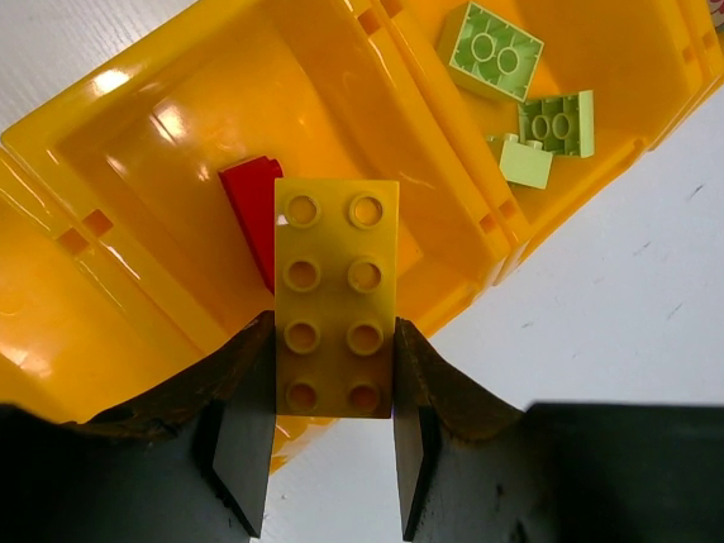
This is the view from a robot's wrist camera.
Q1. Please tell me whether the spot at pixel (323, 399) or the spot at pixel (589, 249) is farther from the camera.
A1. spot at pixel (589, 249)

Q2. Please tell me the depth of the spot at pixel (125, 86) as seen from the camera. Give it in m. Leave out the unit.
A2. 0.150

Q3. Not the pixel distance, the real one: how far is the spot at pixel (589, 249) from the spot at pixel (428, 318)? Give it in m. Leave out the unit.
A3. 0.148

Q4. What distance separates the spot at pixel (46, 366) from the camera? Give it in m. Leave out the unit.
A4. 0.227

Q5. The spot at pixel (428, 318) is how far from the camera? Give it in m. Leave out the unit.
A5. 0.243

